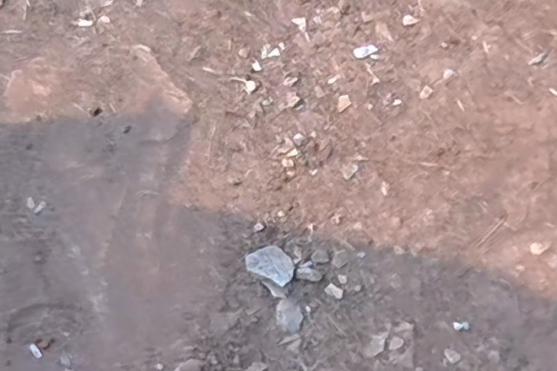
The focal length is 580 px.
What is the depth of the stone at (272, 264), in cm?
104.7
